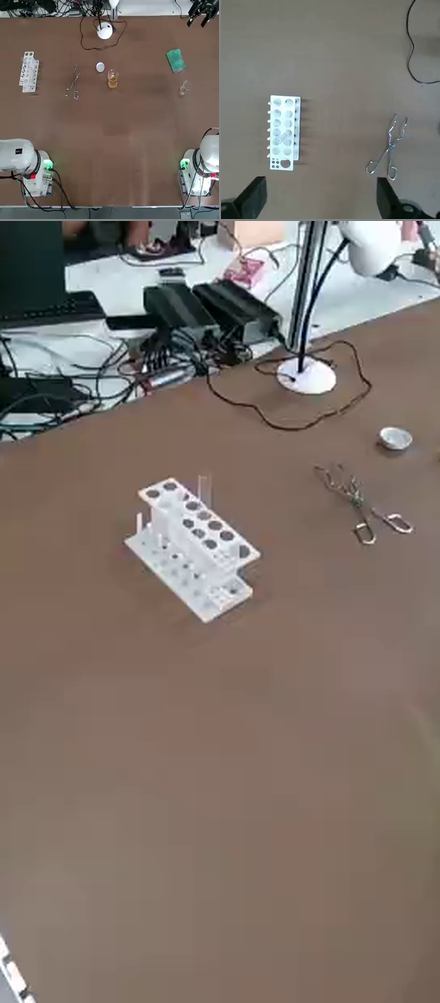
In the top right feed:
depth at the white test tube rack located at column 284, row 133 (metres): 0.551
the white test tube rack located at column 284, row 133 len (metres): 0.219
